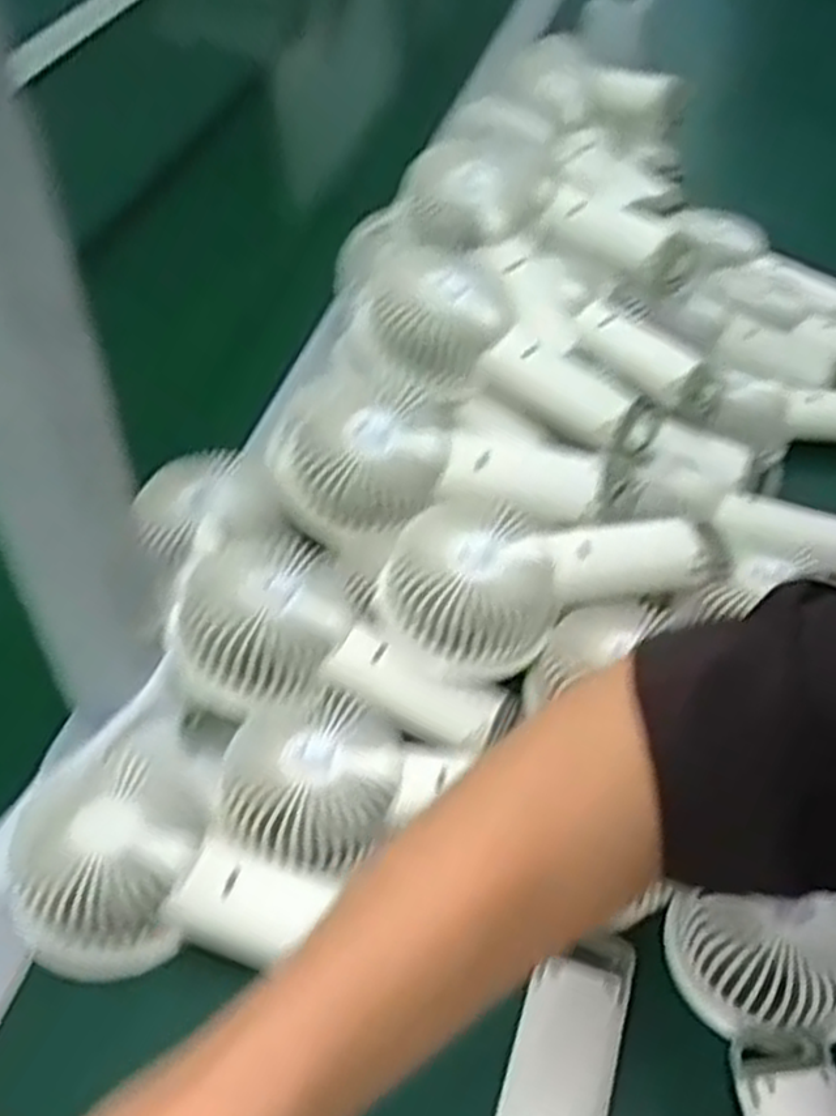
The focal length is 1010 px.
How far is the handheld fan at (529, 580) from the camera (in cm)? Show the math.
Endpoints: (392, 547), (713, 573)
Real size ≈ 16.2 cm
Size in pixels = sqrt((713 - 392)^2 + (573 - 547)^2) = 322 px
Depth = focal length * real size / size in pixels = 1010 * 16.2 / 322 = 50.8 cm
